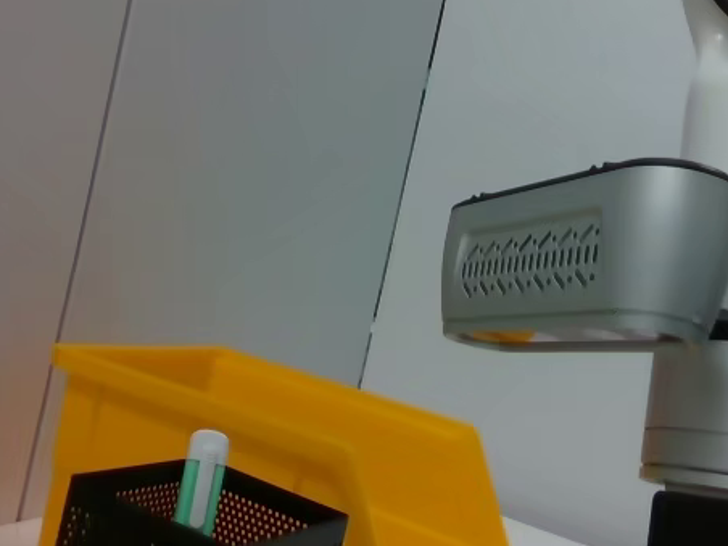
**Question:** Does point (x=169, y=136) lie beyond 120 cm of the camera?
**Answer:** no

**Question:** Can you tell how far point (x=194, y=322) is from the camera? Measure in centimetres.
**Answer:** 70.0 cm

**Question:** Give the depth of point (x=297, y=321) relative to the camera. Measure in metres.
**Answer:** 0.829 m

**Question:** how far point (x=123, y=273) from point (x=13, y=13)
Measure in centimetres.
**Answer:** 17.8 cm

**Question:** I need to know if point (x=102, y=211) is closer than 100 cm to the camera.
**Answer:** yes

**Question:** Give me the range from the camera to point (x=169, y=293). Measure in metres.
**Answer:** 0.670 m

